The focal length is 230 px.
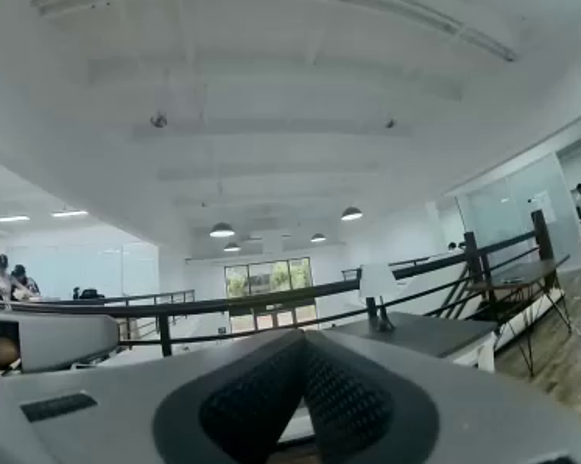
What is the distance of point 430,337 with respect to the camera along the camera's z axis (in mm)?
946

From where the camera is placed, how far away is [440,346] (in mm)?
806

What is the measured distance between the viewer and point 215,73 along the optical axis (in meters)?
2.54

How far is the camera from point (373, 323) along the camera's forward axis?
57.97 inches

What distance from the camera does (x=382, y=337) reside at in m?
1.13

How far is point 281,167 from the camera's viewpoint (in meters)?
4.74
